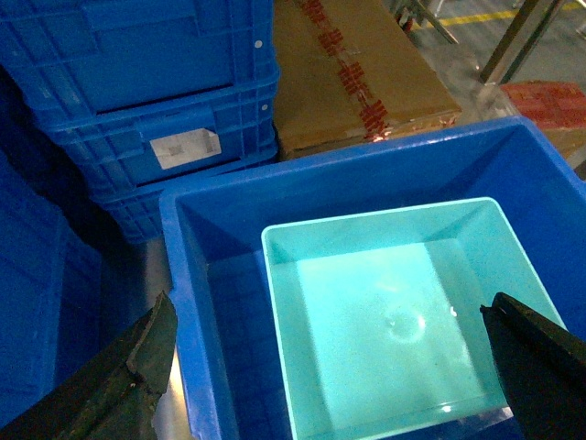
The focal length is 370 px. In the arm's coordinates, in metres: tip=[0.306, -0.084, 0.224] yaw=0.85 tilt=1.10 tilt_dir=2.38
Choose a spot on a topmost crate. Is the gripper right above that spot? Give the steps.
Topmost crate: pixel (86, 59)
Going straight down, the gripper lands at: (293, 416)
Offset right in the picture ≈ -0.227 m
Offset up in the picture ≈ 0.336 m
Picture right, in the arm's axes = (cos(yaw), sin(yaw)) = (cos(0.85), sin(0.85)) = (0.660, 0.751)
Picture up, in the arm's axes = (-sin(yaw), cos(yaw)) = (-0.751, 0.660)
Move = offset right × picture right + offset up × picture up = -0.227 × (0.660, 0.751) + 0.336 × (-0.751, 0.660) = (-0.402, 0.051) m
Goal = tip + move = (0.306, -0.084) + (-0.402, 0.051) = (-0.096, -0.033) m
Distance to move = √((-0.402)² + 0.051²) = 0.405 m
Lined up (within 0.02 m)? 0.405 ≥ 0.02, so no
